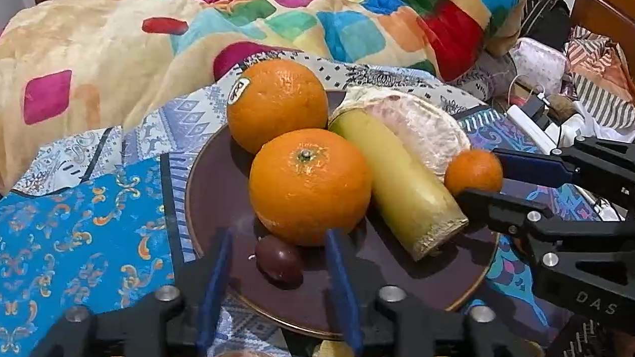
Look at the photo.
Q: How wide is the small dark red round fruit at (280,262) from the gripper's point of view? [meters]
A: 0.026 metres
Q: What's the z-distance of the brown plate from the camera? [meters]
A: 0.184 metres
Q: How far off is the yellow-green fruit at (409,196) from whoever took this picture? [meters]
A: 0.146 metres
